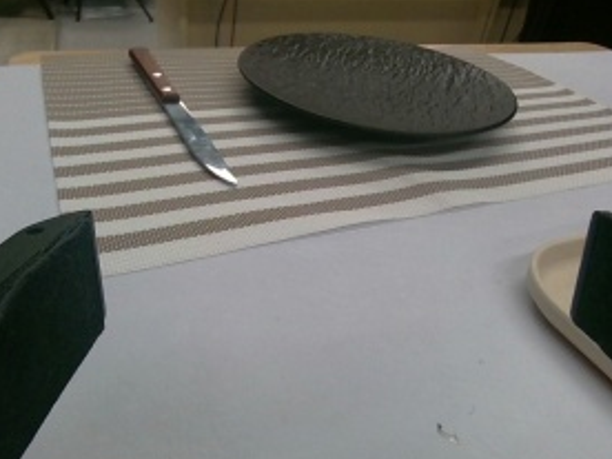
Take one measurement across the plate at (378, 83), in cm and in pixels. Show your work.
Real size ≈ 20.3 cm
Edges: (237, 63), (518, 106)
Size in pixels = sqrt((518 - 237)^2 + (106 - 63)^2) = 284 px
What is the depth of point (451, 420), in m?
0.156
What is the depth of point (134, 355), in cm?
16.5
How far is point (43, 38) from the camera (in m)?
2.460
